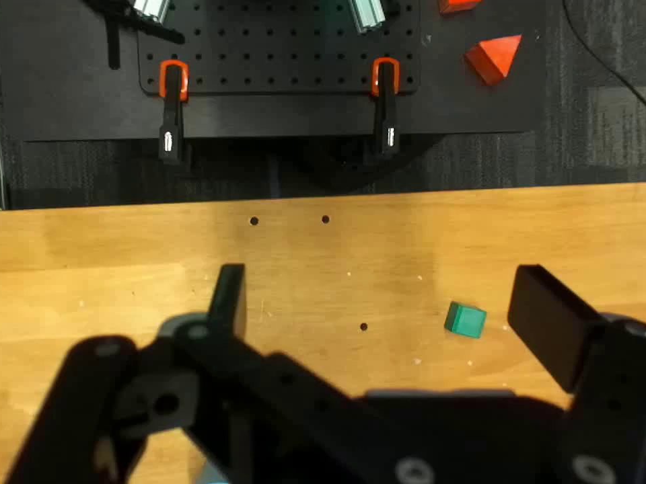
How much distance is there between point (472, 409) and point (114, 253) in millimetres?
516

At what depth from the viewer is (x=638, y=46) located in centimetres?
143.4

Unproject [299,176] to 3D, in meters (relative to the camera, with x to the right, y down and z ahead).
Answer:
(-0.064, -0.173, 1.303)

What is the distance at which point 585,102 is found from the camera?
1.415 metres

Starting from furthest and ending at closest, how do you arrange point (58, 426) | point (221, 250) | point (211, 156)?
point (211, 156) > point (221, 250) > point (58, 426)

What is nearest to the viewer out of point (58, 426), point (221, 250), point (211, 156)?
point (58, 426)

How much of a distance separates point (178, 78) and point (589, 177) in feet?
4.160

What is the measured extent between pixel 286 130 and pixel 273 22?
11.7cm

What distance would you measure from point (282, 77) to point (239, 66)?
49 millimetres

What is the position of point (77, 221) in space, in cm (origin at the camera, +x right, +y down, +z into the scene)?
(-27.3, -2.3, 53.4)

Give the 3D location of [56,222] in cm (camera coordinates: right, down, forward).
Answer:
(-29.5, -2.1, 53.2)

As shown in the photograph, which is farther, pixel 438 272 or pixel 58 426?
pixel 438 272

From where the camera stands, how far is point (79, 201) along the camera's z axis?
125.3 cm

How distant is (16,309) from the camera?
531 millimetres

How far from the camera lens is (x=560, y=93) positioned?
140.6 cm

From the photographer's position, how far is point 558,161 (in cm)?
141.0

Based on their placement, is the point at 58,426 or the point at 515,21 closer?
the point at 58,426

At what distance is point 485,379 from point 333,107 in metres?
0.358

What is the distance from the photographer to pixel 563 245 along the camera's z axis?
23.30 inches

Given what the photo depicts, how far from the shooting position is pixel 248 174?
129.4 centimetres

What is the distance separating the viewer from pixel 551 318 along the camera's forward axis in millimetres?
142

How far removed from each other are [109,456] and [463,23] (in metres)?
0.598

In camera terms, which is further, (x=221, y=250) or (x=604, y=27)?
(x=604, y=27)
